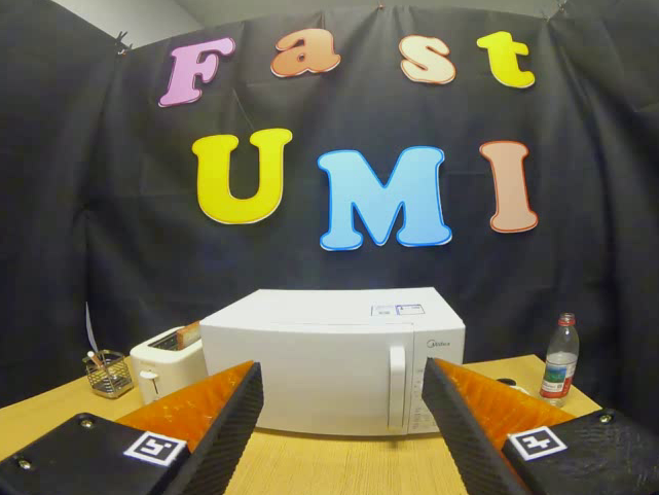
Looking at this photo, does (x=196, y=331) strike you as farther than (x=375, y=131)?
No

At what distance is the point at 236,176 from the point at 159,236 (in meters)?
0.32

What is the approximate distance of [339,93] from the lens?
89.3 cm

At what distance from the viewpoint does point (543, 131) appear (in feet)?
2.56

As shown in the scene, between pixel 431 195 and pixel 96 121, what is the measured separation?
3.900 feet

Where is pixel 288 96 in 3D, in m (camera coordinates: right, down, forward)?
(-0.129, -0.520, 0.917)

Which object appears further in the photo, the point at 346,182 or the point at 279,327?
the point at 346,182

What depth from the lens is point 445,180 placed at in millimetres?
840

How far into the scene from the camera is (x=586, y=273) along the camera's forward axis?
2.381 feet

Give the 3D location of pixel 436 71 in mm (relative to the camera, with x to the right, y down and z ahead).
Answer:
(320, -610, 853)

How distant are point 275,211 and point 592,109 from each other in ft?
3.27

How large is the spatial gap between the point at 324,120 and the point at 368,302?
2.023 feet

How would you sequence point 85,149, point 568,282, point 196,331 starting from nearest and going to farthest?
point 196,331, point 568,282, point 85,149

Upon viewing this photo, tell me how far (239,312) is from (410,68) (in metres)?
0.90

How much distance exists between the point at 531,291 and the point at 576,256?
0.569ft

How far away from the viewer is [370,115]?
87.6 centimetres

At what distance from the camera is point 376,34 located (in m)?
0.89

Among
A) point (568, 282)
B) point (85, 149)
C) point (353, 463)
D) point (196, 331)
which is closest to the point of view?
point (353, 463)

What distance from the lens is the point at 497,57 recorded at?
0.81 meters

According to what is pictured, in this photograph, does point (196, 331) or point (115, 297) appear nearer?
point (196, 331)

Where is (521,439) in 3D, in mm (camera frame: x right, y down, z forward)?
(52, 63, 68)

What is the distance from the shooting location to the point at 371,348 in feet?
1.42

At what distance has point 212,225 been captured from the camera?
0.93 m
